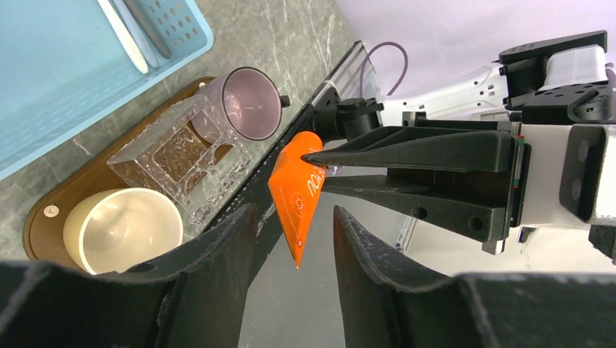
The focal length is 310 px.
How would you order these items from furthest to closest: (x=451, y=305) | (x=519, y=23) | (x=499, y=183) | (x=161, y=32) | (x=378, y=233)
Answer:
(x=378, y=233) → (x=519, y=23) → (x=161, y=32) → (x=499, y=183) → (x=451, y=305)

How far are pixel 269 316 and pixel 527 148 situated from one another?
1.564ft

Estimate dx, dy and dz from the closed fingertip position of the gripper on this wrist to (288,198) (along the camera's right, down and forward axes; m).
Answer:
(-0.004, -0.006, 0.018)

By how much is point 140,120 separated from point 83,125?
116 mm

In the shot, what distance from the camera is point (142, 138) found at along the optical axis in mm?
325

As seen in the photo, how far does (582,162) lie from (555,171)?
0.020 m

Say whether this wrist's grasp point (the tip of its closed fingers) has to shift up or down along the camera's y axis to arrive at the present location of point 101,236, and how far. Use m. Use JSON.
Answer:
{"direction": "down", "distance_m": 0.046}

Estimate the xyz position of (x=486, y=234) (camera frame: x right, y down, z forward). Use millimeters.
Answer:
(100, 33, 173)

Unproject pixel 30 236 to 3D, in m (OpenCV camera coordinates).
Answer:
(-0.254, 0.056, 0.285)

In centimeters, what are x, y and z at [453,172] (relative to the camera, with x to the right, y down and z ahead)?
(9.5, -0.2, 20.3)

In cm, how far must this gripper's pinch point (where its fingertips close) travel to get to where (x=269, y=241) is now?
40.0

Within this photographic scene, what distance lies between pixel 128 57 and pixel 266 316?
1.425ft

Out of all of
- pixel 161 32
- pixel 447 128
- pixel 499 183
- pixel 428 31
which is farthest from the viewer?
pixel 428 31

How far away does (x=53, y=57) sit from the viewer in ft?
1.046

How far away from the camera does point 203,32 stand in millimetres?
357

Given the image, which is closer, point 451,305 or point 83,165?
point 451,305

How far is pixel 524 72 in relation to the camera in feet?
1.488

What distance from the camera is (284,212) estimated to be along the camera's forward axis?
0.529 feet

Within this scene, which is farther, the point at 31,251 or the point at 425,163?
the point at 31,251

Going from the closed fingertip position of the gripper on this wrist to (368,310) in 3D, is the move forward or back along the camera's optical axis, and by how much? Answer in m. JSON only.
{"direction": "back", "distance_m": 0.080}

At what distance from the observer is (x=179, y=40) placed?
1.262ft

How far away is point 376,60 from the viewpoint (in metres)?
0.793

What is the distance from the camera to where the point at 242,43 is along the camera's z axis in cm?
50.3

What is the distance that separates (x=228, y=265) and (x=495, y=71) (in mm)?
512

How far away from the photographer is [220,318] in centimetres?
9.2

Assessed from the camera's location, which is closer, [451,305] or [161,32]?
[451,305]

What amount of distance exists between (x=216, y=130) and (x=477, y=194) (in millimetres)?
264
